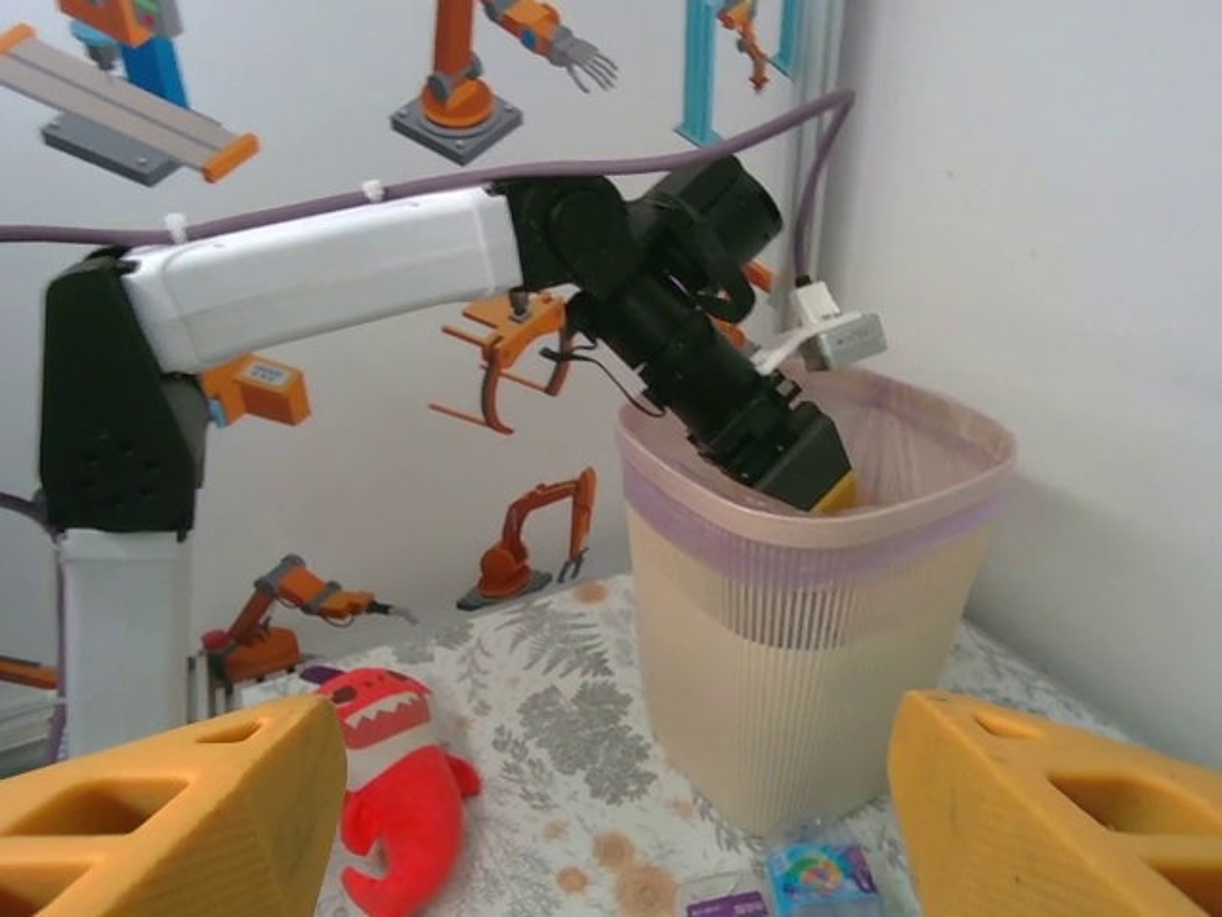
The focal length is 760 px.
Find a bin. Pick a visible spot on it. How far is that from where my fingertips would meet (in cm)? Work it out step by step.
Where the fingertips would meet: pixel (617, 731), depth ~ 9.4 cm
Bin: pixel (787, 621), depth ~ 49.0 cm
Forward = object depth - fingertip depth = 49.0 - 9.4 = 39.6 cm
Right of the fingertips ~ 11.3 cm
Down from the fingertips ~ 7.3 cm
Total distance = sqrt(forward**2 + right**2 + down**2) = sqrt(39.6**2 + 11.3**2 + 7.3**2) = 41.8 cm
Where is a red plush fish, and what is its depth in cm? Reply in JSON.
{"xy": [409, 788], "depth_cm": 55.1}
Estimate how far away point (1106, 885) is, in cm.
5.5
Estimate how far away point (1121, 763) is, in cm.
7.1
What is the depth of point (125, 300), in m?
0.328
